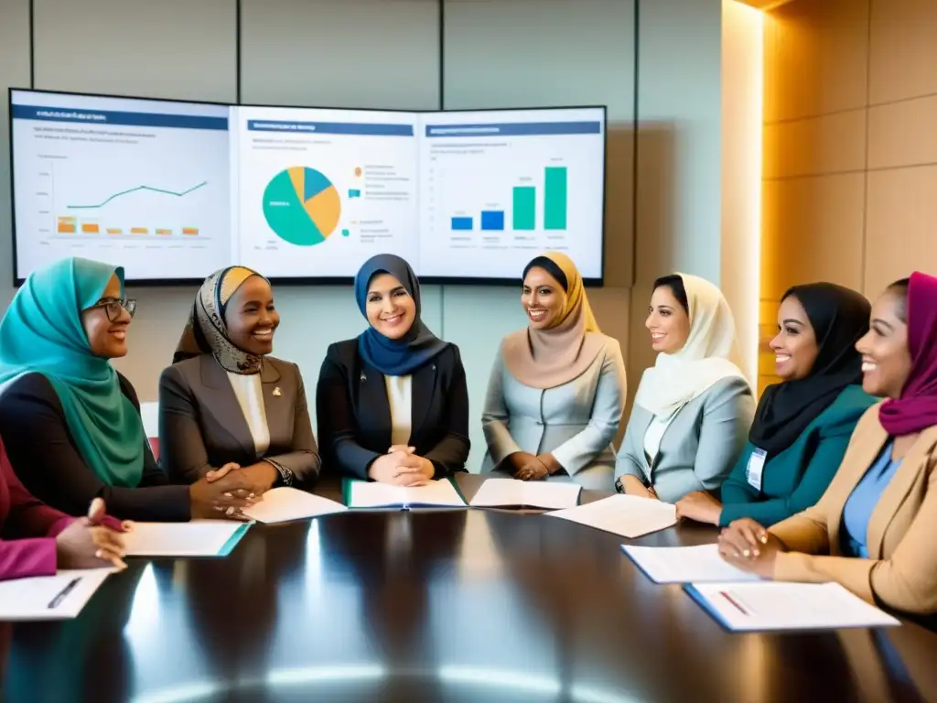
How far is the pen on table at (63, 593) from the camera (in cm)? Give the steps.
Opposite edges: (78, 577), (49, 609)
Physical span: about 7.8 cm
Span in pixels = sqrt((78 - 49)^2 + (609 - 577)^2) = 43 px
Focal length: about 870 px
Depth = focal length * physical span / span in pixels = 870 * 7.8 / 43 = 157.8 cm
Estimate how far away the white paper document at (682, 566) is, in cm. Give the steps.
Opposite edges: (622, 545), (759, 580)
Physical span: about 28.9 cm
Span in pixels = sqrt((759 - 622)^2 + (580 - 545)^2) = 141 px
Depth = focal length * physical span / span in pixels = 870 * 28.9 / 141 = 178.3 cm
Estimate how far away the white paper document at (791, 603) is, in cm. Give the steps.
Opposite edges: (683, 585), (899, 624)
Physical span: about 38.5 cm
Span in pixels = sqrt((899 - 683)^2 + (624 - 585)^2) = 219 px
Depth = focal length * physical span / span in pixels = 870 * 38.5 / 219 = 152.9 cm
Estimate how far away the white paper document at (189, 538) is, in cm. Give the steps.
Opposite edges: (124, 536), (244, 536)
Physical span: about 26.5 cm
Span in pixels = 244 - 124 = 120 px
Depth = focal length * physical span / span in pixels = 870 * 26.5 / 120 = 192.1 cm
